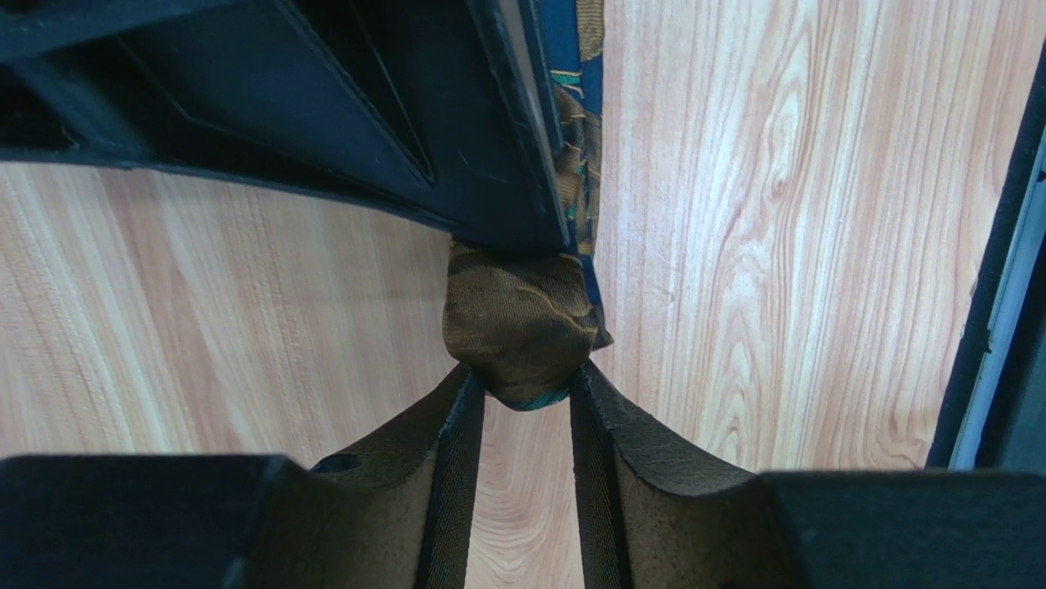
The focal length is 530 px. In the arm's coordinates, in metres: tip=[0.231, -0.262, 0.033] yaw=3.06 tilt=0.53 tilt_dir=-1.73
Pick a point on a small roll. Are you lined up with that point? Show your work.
Small roll: at (516, 321)
Going straight down, the gripper lands at: (527, 367)
Error right in the image ≈ -0.004 m
Error up in the image ≈ 0.023 m
Image right, in the arm's axes = (cos(yaw), sin(yaw)) = (cos(3.06), sin(3.06)) = (-0.997, 0.082)
Image up, in the arm's axes = (-sin(yaw), cos(yaw)) = (-0.082, -0.997)
Move = error right × image right + error up × image up = -0.004 × (-0.997, 0.082) + 0.023 × (-0.082, -0.997) = (0.002, -0.023) m
Goal = tip + move = (0.231, -0.262) + (0.002, -0.023) = (0.233, -0.285) m
Length of the move = √(0.002² + (-0.023)²) = 0.023 m
Lined up (within 0.02 m)? 0.023 ≥ 0.02, so no
